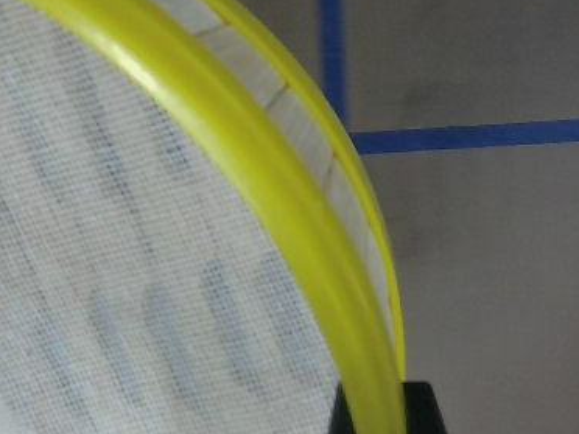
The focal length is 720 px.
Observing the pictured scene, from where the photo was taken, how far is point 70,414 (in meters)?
0.163

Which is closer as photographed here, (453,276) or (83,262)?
(83,262)

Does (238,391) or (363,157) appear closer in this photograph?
(238,391)

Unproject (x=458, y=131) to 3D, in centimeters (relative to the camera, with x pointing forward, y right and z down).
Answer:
(29.9, 7.1, -3.6)

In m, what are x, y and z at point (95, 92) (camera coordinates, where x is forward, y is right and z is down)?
(0.136, -0.036, -0.023)

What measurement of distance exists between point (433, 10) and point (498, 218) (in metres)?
0.095

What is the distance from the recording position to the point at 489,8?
0.280 m

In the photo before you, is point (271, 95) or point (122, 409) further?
point (122, 409)

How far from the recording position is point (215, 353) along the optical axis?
0.153 metres

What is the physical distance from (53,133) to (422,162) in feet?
0.635

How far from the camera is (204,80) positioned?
10.2 cm

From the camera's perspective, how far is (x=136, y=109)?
0.136 metres

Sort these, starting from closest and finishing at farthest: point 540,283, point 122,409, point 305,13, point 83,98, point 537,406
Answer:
point 83,98
point 122,409
point 305,13
point 540,283
point 537,406

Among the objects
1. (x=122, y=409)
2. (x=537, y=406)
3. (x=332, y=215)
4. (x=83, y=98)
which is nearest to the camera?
(x=332, y=215)

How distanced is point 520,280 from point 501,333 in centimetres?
2.7

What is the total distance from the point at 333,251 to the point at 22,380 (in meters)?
0.090

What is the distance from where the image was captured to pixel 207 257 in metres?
0.146

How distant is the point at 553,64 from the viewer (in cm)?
28.6

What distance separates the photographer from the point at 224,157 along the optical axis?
0.338ft

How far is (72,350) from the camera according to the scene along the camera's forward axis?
6.23 inches

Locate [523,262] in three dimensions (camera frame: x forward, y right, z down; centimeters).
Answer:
(31.7, 10.4, 2.0)

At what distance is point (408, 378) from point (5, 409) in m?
0.214

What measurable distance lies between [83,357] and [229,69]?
0.080 meters
